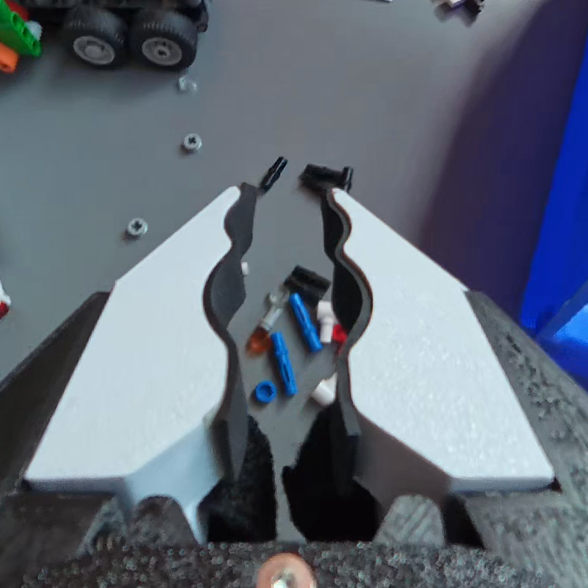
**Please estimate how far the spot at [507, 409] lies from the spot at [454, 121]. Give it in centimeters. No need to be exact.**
18

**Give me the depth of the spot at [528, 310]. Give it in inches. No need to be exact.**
7

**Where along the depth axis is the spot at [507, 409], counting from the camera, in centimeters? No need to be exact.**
7

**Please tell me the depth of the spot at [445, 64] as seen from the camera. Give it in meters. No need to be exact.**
0.23

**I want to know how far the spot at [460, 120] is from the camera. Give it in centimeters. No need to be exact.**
22

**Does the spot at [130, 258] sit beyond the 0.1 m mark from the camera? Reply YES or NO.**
YES

